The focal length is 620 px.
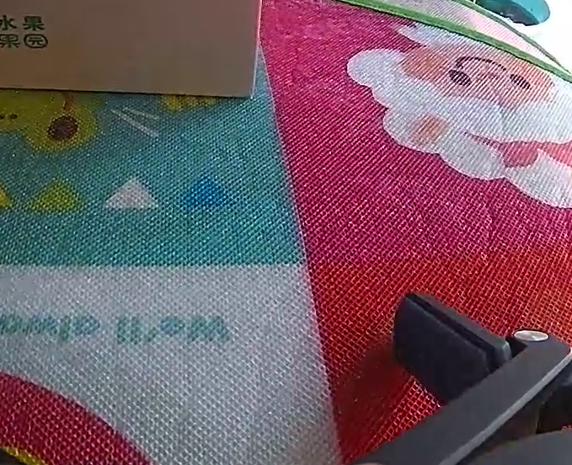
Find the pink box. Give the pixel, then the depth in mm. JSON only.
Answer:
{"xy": [19, 9], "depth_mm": 194}

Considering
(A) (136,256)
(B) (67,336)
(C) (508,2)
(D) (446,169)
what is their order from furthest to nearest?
(C) (508,2) > (D) (446,169) > (A) (136,256) > (B) (67,336)

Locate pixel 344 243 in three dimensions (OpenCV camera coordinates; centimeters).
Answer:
(1.7, 0.3, 18.3)

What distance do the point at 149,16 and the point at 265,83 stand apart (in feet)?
0.18

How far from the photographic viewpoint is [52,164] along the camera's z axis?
193mm

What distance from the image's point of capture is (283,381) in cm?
14.8

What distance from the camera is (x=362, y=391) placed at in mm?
149

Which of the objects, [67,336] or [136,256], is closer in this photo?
[67,336]

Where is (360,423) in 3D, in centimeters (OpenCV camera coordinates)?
(1.8, 4.5, 14.2)

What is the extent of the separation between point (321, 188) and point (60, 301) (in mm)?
87

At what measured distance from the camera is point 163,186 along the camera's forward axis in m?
0.19

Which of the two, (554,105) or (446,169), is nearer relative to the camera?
(446,169)

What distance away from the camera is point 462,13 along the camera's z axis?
1.028 ft

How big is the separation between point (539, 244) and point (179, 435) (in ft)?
0.41

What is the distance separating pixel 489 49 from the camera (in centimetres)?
28.1

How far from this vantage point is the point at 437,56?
268 millimetres

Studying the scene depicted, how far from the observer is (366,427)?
14.2cm

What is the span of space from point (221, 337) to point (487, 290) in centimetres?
7.7
